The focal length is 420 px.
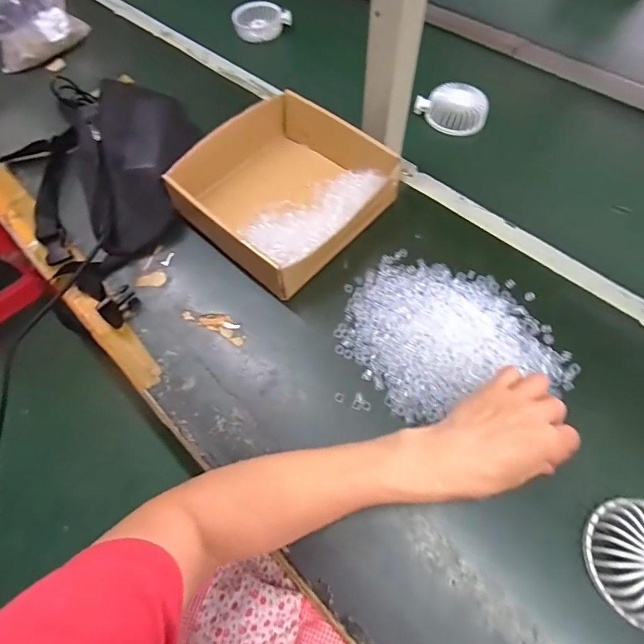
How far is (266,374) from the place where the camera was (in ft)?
1.425

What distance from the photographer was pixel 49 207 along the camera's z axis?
531mm

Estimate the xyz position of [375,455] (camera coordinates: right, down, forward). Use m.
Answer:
(0.039, 0.097, 0.314)

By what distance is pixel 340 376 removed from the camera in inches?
16.80

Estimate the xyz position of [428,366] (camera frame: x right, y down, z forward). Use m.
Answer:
(0.102, 0.041, 0.402)

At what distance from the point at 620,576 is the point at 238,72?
790mm

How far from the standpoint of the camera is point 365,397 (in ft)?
1.365

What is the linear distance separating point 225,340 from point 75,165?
14.52 inches

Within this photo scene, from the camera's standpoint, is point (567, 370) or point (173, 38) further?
point (173, 38)

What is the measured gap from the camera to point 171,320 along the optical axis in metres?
0.461

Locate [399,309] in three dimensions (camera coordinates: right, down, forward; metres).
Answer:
(0.080, -0.014, 0.433)

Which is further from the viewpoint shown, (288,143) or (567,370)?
(288,143)

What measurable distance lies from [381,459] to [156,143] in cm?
46.6

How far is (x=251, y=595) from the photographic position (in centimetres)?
38.8

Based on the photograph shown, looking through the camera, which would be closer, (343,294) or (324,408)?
(324,408)

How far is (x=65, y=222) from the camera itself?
54.1 centimetres

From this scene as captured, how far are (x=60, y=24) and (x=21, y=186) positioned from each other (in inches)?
13.49

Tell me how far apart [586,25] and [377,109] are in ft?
2.897

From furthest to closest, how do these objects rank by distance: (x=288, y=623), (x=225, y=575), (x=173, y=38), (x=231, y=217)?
(x=173, y=38)
(x=231, y=217)
(x=225, y=575)
(x=288, y=623)

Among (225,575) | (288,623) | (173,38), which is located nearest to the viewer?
(288,623)

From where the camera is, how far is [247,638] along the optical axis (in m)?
0.374

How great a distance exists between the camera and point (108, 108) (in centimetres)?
50.6

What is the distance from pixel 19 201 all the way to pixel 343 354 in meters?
0.504
